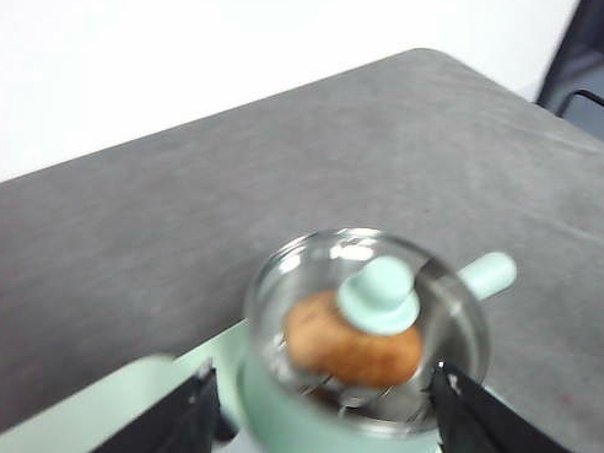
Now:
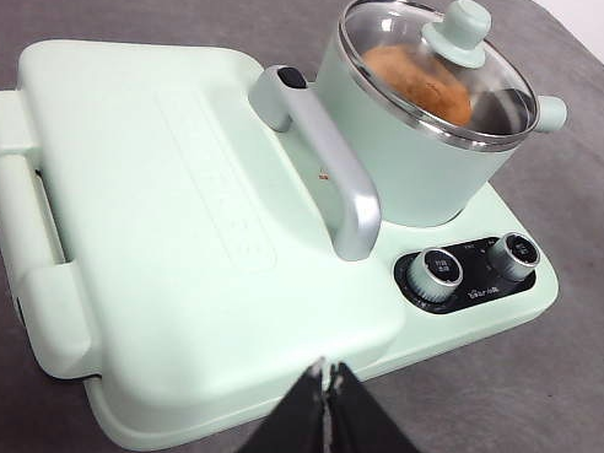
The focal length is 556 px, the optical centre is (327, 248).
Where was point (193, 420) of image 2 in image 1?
out of view
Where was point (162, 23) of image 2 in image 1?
[60, 286]
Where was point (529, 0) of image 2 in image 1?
[426, 49]
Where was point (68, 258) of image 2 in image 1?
out of view
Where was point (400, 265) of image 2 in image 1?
out of view
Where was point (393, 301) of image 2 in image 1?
out of view
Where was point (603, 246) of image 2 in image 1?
[591, 346]
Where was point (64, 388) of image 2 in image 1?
out of view
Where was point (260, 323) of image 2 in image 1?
out of view
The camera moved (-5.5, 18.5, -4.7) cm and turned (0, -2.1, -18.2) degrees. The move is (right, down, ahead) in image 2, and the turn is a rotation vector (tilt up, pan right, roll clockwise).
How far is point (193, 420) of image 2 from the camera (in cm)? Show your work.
In image 1: out of view, so can't triangulate
Estimated depth ≈ 26.2 cm
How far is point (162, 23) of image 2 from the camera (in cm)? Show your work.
In image 1: (60, 286)
Lens distortion: small
Corrected for the turn = (60, 286) rotated by (0, 2.1, 18.2) degrees = (86, 205)
Disparity in y = 205 − 23 = 182 px
Pixels from centre = 205 − 248 = -43 px
Depth = (focal length × move down − pixels from centre × move ahead) / disparity = (556 × 18.5 − (-43) × (-4.7)) / 182 = (10286 − 202.1) / 182 = 10083.9 / 182 = 55.4 cm
